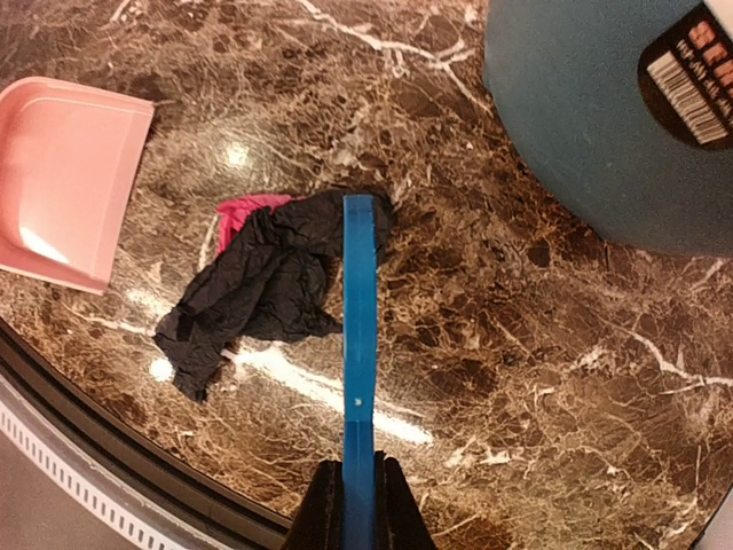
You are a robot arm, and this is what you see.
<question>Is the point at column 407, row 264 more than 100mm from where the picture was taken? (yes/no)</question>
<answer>yes</answer>
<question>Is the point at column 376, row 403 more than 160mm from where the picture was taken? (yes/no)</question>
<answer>yes</answer>
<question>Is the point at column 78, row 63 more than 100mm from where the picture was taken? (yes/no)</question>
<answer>yes</answer>
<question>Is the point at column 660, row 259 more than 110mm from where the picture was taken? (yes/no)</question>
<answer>yes</answer>
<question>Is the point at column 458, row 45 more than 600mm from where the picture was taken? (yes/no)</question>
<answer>no</answer>
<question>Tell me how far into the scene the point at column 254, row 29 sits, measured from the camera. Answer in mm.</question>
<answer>238mm</answer>
